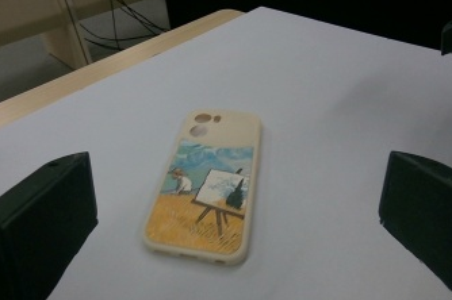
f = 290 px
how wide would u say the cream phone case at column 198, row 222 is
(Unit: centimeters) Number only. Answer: 8.2
